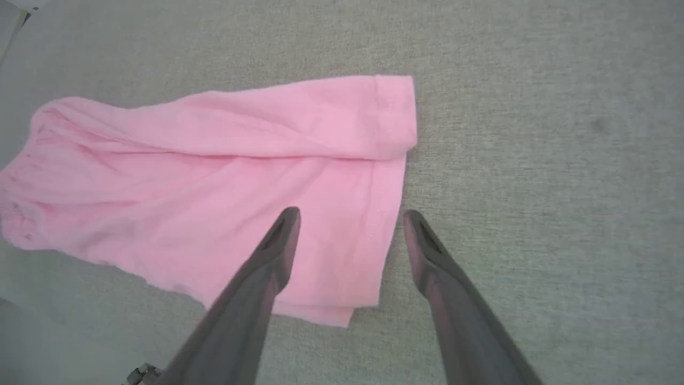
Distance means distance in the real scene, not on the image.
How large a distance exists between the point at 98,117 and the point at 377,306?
25.8 centimetres

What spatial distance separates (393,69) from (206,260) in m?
0.16

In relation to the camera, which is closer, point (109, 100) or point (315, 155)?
point (315, 155)

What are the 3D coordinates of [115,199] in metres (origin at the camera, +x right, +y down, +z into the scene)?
(-0.164, 0.006, 0.188)

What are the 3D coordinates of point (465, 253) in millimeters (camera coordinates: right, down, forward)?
(60, 30, 127)

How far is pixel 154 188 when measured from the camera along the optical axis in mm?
182

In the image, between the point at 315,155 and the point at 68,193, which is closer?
the point at 315,155

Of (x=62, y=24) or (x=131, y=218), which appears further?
(x=62, y=24)

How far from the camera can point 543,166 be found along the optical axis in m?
0.12

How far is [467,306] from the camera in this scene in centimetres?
6.7

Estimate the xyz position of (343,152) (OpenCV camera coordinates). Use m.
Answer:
(0.001, -0.021, 0.144)

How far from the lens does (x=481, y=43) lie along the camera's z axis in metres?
0.14

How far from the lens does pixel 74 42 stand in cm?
29.4

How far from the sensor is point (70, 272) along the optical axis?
0.758 feet

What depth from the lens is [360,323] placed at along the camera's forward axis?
0.471 ft

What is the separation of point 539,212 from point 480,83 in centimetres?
7.1

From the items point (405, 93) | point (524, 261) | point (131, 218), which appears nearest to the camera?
point (524, 261)

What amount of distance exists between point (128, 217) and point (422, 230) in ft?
0.64

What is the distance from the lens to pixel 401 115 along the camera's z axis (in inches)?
5.46

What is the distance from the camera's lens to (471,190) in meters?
0.13

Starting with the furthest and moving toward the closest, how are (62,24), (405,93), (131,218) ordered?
(62,24) > (131,218) > (405,93)

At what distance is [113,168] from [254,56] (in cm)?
14.1

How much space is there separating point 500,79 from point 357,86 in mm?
74
